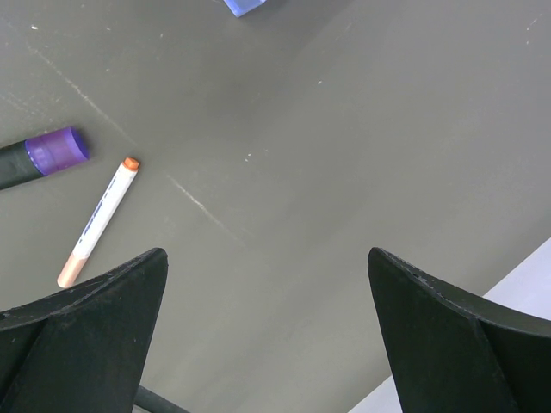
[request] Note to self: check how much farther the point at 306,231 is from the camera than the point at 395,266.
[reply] about 21.0 centimetres
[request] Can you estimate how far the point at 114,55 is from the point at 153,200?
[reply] about 11.2 centimetres
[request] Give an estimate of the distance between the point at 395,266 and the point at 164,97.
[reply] about 21.3 centimetres
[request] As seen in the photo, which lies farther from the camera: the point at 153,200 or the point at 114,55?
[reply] the point at 153,200
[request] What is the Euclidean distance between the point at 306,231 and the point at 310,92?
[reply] about 12.8 centimetres
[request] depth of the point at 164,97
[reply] about 25.5 centimetres
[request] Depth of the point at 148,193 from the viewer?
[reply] about 27.6 centimetres
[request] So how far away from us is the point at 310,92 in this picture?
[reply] about 28.2 centimetres
